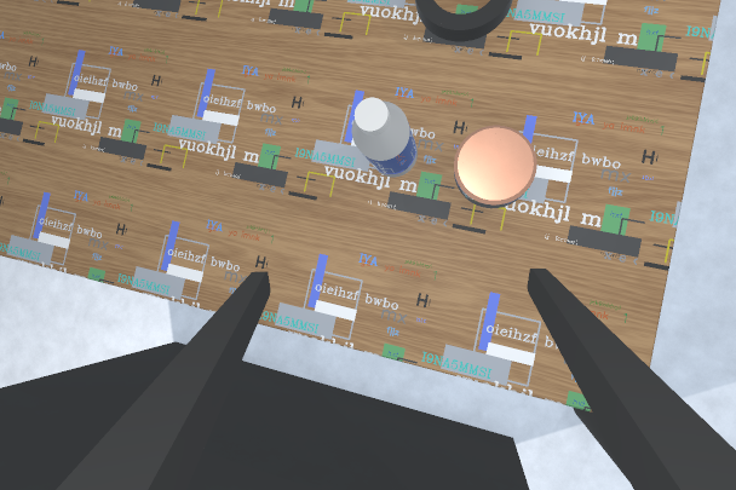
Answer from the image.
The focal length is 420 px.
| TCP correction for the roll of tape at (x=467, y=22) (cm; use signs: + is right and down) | (8.7, -7.7) |
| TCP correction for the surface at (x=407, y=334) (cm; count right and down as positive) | (2.1, 24.2) |
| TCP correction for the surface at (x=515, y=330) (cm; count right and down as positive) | (13.6, 22.5) |
